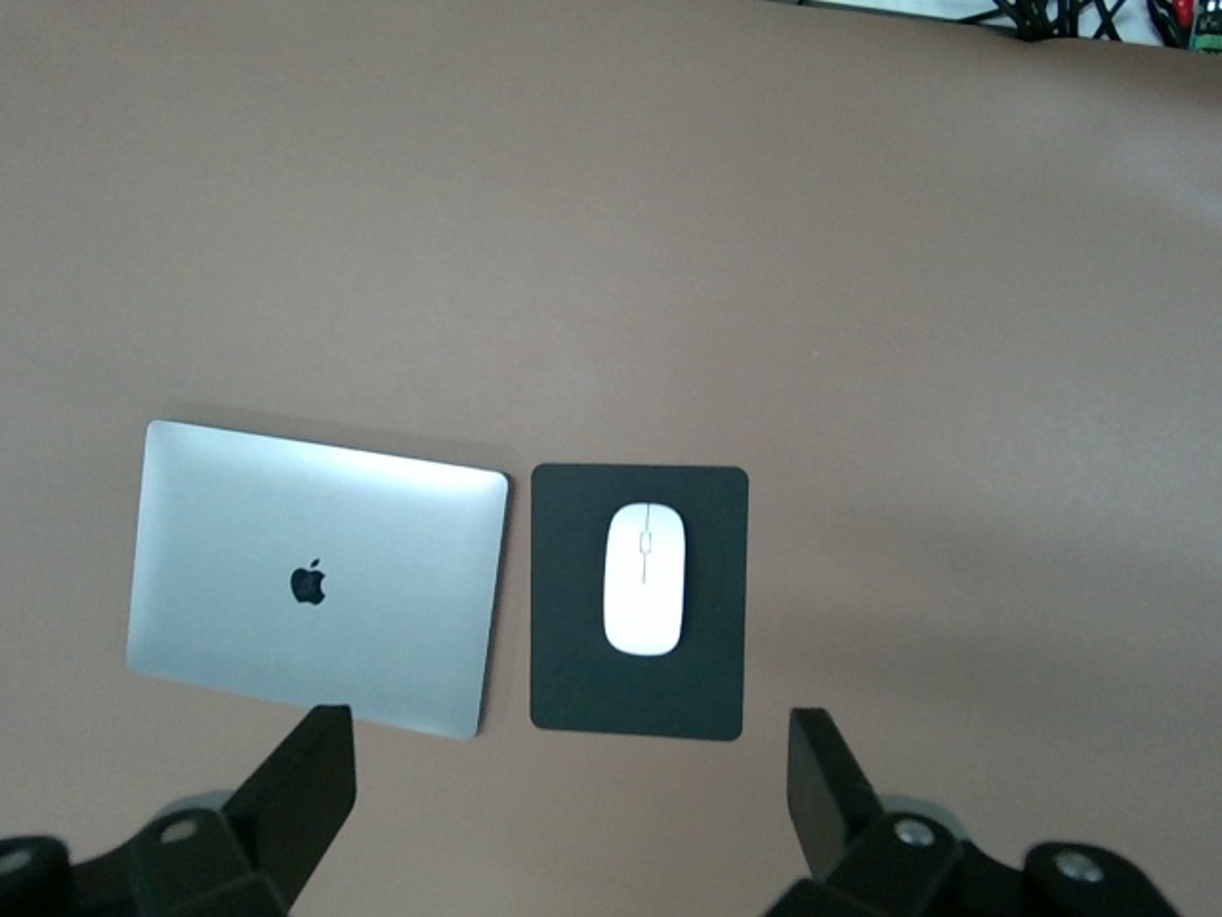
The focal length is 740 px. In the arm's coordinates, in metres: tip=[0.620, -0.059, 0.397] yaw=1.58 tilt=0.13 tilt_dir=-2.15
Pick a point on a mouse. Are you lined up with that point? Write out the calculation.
Mouse: at (646, 539)
Going straight down, the gripper lands at: (663, 543)
Gap right in the picture ≈ -0.012 m
Gap up in the picture ≈ 0.003 m
Picture right, in the arm's axes = (cos(yaw), sin(yaw)) = (cos(1.58), sin(1.58)) = (-0.009, 1.000)
Picture up, in the arm's axes = (-sin(yaw), cos(yaw)) = (-1.000, -0.009)
Move = gap right · picture right + gap up · picture up = -0.012 · (-0.009, 1.000) + 0.003 · (-1.000, -0.009) = (-0.003, -0.012) m
New position = tip + move = (0.620, -0.059) + (-0.003, -0.012) = (0.617, -0.071) m
Distance to move = √((-0.003)² + (-0.012)²) = 0.012 m
Lined up (within 0.02 m)? 0.012 < 0.02, so yes
